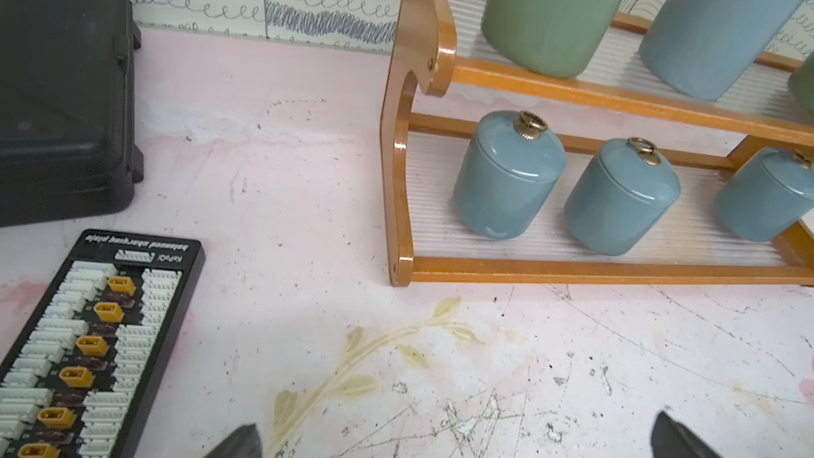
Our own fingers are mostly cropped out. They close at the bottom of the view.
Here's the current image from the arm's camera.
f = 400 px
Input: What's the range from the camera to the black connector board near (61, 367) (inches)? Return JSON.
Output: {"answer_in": 8.3}
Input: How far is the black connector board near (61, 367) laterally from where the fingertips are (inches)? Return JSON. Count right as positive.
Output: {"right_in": -8.2}
